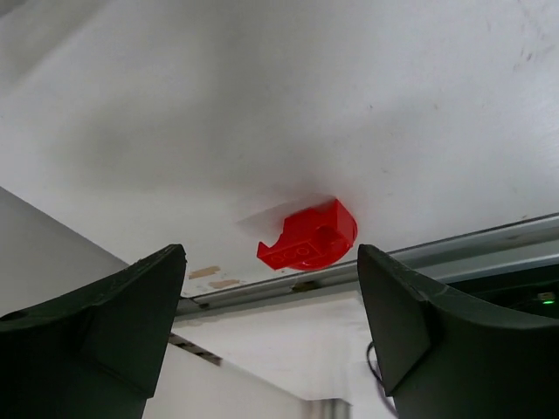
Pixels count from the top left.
Which sits further from the lens, the point at x=280, y=260 or the point at x=328, y=365?
=> point at x=328, y=365
How far would I have to move to get from the point at x=110, y=115 to the point at x=105, y=196 in a straight line in mm? Number only.
=> 59
Distance from the point at x=328, y=365 to the point at x=280, y=260 in mm? Number only.
=> 234
